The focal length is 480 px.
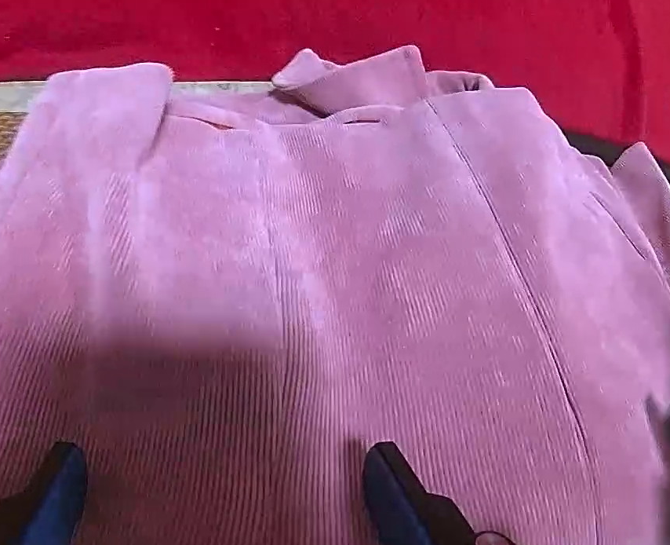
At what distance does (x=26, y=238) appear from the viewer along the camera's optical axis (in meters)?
0.144

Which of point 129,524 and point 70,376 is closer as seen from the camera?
point 129,524

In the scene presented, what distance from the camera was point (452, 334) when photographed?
169mm

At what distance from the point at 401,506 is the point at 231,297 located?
91 millimetres

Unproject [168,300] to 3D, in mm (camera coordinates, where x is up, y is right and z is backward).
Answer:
(-9, -54, -151)

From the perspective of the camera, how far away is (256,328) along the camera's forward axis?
0.153 meters

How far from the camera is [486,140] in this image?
0.784 feet

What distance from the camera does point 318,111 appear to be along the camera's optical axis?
0.998ft

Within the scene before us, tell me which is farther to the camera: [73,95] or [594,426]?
[73,95]

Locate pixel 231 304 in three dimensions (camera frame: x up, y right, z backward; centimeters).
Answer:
(-1.0, -3.4, -15.6)

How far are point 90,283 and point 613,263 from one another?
238mm

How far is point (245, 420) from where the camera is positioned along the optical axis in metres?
0.129

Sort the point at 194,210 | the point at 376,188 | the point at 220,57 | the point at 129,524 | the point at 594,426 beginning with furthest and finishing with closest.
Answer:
the point at 220,57
the point at 376,188
the point at 194,210
the point at 594,426
the point at 129,524

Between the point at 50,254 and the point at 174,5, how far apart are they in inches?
11.49

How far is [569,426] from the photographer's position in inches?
5.67

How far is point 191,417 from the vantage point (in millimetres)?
126

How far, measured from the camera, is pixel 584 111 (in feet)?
1.439

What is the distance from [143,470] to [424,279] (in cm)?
12.3

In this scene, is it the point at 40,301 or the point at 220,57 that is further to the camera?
the point at 220,57

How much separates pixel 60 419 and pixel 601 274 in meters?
0.232

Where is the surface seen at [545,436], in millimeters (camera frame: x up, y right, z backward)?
(-50, 72, -141)

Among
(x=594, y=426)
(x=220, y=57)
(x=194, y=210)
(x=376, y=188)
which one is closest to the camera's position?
(x=594, y=426)

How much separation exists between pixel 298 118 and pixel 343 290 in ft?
0.499
